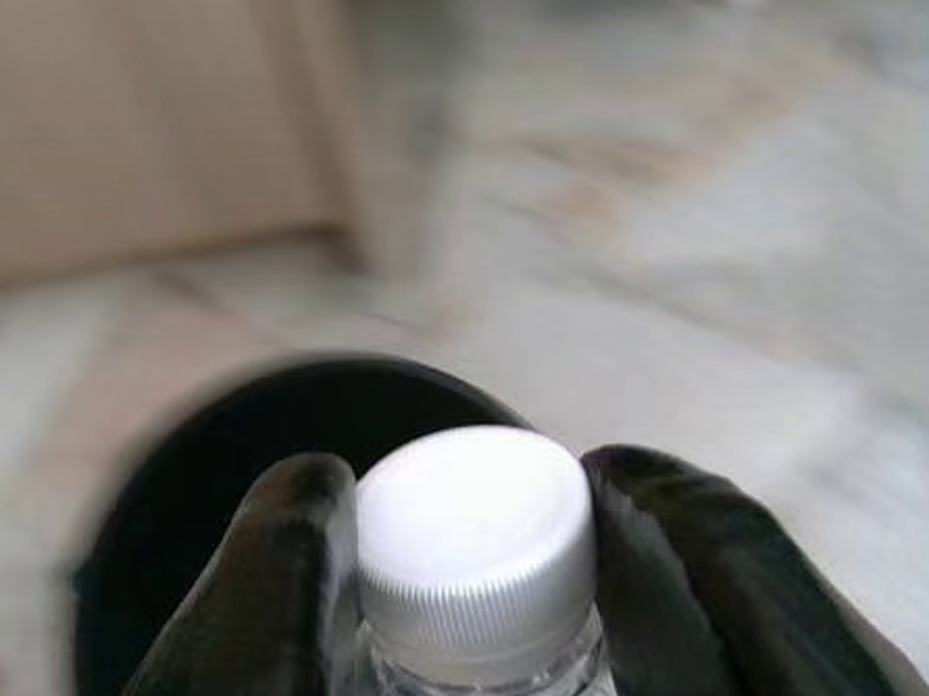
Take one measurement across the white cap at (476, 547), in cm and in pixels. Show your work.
True size ~ 2.9 cm
Opposite edges: (476, 428), (476, 686)
Size in the image = 686 - 428 = 258 px
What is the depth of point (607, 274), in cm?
81.7
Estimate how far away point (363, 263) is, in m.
0.836
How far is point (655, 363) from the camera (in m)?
0.792
